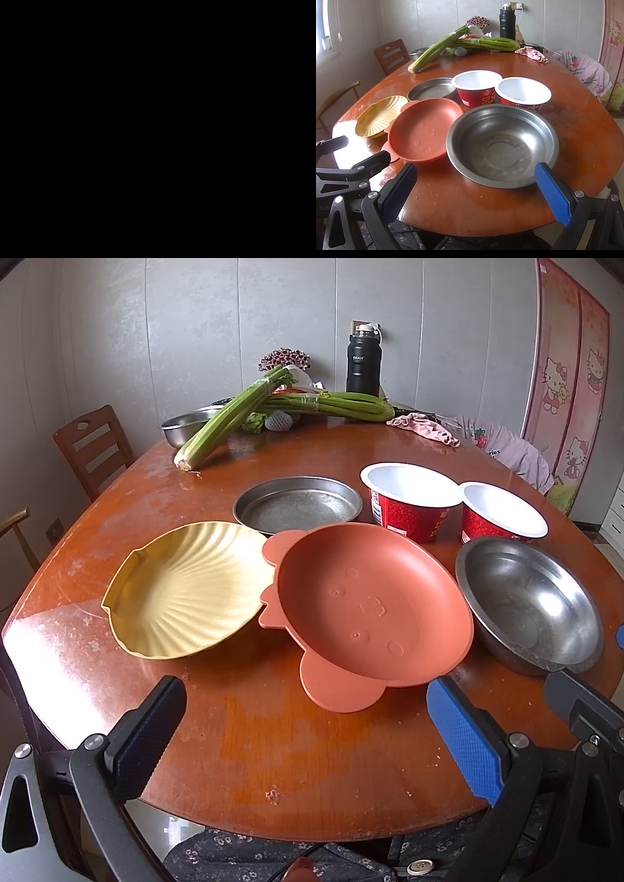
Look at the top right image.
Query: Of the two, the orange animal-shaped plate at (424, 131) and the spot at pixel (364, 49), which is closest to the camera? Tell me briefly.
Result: It looks like the orange animal-shaped plate at (424, 131) is nearer.
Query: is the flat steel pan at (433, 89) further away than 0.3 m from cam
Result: Yes.
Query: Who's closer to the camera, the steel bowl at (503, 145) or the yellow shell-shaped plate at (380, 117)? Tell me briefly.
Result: The nearer one is the steel bowl.
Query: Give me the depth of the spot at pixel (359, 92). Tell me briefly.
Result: Depth: 1.002 m.
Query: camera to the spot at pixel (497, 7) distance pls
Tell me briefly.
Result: Depth: 0.913 m.
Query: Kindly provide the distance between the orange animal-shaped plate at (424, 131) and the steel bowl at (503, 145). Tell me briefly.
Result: It's about 0.141 m.
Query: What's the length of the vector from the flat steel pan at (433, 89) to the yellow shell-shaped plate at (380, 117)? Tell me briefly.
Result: About 0.169 m.
